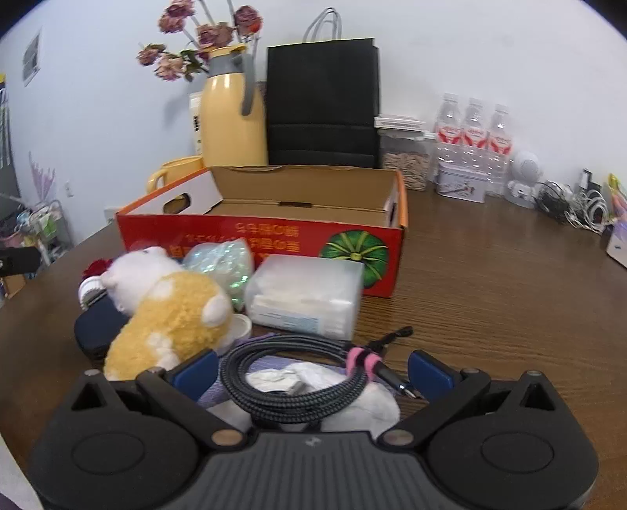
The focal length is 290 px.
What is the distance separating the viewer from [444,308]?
250 millimetres

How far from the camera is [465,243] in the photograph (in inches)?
14.23

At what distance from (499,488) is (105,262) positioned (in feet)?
1.17

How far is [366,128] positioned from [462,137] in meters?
0.22

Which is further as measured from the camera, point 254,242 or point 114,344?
point 254,242

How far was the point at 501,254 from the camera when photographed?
1.101 ft

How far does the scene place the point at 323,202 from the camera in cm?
46.0

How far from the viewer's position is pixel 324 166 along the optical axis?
42.6 cm

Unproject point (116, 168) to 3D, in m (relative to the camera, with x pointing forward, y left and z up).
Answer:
(0.957, 0.837, 0.484)

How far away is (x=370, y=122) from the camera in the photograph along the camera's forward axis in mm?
527

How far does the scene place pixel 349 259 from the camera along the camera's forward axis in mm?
247

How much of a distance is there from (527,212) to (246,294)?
24.05 inches

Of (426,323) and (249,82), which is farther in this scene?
(249,82)

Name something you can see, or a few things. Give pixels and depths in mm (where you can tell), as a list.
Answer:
- coiled black cable [290,376]
- tin [462,184]: 515 mm
- open red cardboard box [274,239]: 254 mm
- clear plastic box [309,294]

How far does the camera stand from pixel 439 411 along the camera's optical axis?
0.07 metres

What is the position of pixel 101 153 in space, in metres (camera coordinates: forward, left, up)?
(0.936, 0.939, 0.573)

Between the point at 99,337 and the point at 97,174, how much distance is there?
1.29 metres
